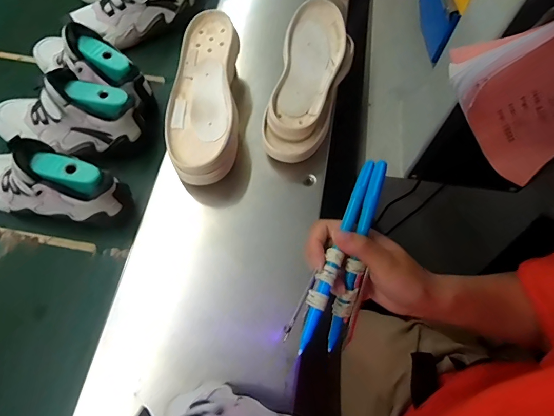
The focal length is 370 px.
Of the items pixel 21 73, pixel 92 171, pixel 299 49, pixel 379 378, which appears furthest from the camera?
pixel 21 73

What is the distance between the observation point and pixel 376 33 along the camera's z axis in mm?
698

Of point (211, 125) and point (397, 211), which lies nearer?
point (211, 125)

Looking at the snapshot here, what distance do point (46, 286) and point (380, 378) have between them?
1.483ft

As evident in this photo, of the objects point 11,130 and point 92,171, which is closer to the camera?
point 92,171

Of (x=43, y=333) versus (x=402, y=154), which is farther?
(x=402, y=154)

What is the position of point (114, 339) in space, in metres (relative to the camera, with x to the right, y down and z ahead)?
(-0.192, 0.156, 0.437)

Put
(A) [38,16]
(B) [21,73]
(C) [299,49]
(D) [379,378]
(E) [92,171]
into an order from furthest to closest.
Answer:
1. (A) [38,16]
2. (B) [21,73]
3. (C) [299,49]
4. (D) [379,378]
5. (E) [92,171]

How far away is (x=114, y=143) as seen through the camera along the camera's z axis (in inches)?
20.97

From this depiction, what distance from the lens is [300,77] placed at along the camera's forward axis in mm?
531

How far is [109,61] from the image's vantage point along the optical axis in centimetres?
50.8

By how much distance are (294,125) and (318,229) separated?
0.236 meters

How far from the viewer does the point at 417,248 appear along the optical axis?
0.777m

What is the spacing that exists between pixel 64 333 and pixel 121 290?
0.314 feet

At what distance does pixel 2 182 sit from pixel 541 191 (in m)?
0.869

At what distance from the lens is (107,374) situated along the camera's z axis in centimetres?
42.3

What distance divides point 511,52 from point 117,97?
44.9cm

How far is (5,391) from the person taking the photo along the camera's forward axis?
0.438 m

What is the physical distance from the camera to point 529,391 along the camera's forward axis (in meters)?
0.292

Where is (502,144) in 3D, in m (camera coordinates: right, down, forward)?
(0.244, -0.069, 0.399)

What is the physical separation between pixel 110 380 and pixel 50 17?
65.8 cm

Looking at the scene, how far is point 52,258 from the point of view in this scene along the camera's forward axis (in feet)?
1.615

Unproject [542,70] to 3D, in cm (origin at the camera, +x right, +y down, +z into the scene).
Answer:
(24.3, -12.6, 33.8)
